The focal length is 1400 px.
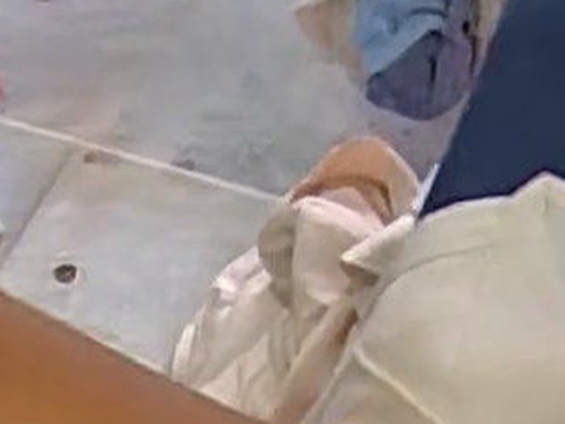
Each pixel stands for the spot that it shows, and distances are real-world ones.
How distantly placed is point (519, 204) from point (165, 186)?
111.4 centimetres

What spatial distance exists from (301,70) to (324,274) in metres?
0.848

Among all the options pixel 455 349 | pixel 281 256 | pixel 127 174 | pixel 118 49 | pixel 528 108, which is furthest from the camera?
pixel 118 49

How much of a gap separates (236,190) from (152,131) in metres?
0.165

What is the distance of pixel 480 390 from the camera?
1.279 ft

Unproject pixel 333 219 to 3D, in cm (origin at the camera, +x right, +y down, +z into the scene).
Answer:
(2.6, 0.4, 70.3)

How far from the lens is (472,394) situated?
39.0 centimetres

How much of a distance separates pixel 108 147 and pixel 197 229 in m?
0.130

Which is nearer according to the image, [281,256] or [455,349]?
[455,349]

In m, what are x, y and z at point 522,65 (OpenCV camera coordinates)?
(0.085, -0.052, 0.492)

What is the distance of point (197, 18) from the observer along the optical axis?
1.655 m

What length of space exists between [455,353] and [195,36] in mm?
1291

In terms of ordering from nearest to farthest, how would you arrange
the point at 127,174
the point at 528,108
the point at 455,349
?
the point at 455,349, the point at 528,108, the point at 127,174

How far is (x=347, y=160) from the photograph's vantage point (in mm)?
728

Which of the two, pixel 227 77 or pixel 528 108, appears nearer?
pixel 528 108

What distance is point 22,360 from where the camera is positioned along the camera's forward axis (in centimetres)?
30.9

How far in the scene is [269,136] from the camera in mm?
1513

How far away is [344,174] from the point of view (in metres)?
0.735

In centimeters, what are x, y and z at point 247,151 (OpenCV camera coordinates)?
(-3.7, -6.6, 153.0)

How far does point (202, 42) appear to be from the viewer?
1.641m

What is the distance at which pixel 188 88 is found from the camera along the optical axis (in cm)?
163.1

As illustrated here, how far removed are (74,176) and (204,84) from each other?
0.194 meters

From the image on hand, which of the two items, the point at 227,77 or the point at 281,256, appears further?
the point at 227,77
